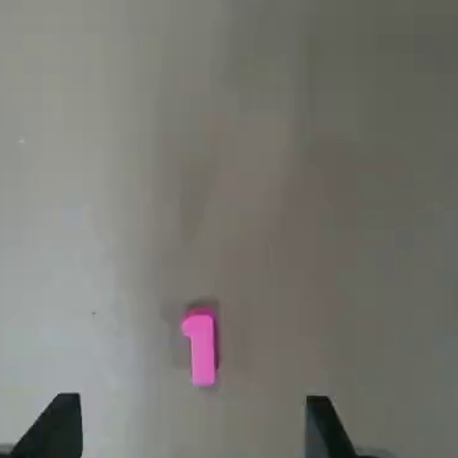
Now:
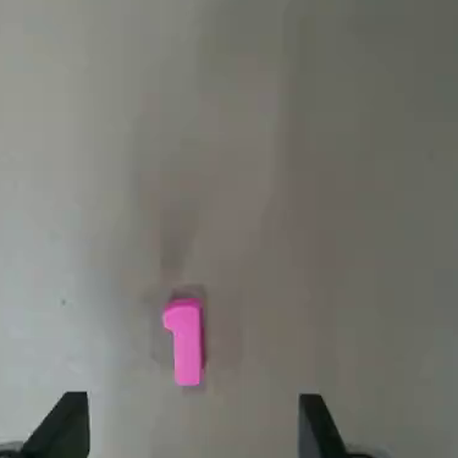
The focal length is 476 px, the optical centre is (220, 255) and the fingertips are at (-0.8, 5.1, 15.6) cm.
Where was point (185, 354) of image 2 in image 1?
[201, 359]
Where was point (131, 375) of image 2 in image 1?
[152, 379]
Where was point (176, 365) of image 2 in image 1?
[193, 369]
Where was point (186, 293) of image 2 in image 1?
[201, 303]
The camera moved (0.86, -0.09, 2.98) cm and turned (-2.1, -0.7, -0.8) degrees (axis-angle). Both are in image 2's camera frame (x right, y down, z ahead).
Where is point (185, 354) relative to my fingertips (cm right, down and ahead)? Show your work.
Same point in image 1: (201, 359)
Lens distortion: small
Without the rotation = (201, 359) rotated by (2.1, 0.7, 0.8) degrees = (206, 341)
Shift in x = 206 - 185 = 21 px
Pixels from centre = 206 - 220 = -14 px
Depth = (focal length · move right - pixels from centre · move ahead) / shift = (476 · 0.86 - (-14) · 2.98) / 21 = (409.36 - (-41.72)) / 21 = 451.08 / 21 = 21.5 cm
Right of the camera = (x - centre x) · depth / focal length = (185 - 220) · 21.5 / 476 = -1.6 cm
Down from the camera = (y - centre y) · depth / focal length = (354 - 255) · 21.5 / 476 = 4.5 cm
Offset = (right, down, depth) - fingertips = (-1.6, 4.5, 21.5) - (-0.8, 5.1, 15.6) = (-0.8, -0.6, 5.9) cm
Would the fingertips close on that exact spot? no
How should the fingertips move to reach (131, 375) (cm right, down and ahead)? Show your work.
Same point in image 1: (152, 379)
Lens distortion: small
Without the rotation = (152, 379) rotated by (2.1, 0.7, 0.8) degrees = (157, 359)
Shift in x = 157 - 131 = 26 px
Pixels from centre = 157 - 220 = -63 px
Depth = (focal length · move right - pixels from centre · move ahead) / shift = (476 · 0.86 - (-63) · 2.98) / 26 = (409.36 - (-187.74)) / 26 = 597.1 / 26 = 23.0 cm
Right of the camera = (x - centre x) · depth / focal length = (131 - 220) · 23.0 / 476 = -4.3 cm
Down from the camera = (y - centre y) · depth / focal length = (375 - 255) · 23.0 / 476 = 5.8 cm
Offset = (right, down, depth) - fingertips = (-4.3, 5.8, 23.0) - (-0.8, 5.1, 15.6) = (-3.5, 0.7, 7.4) cm
Would the fingertips close on that exact spot? no
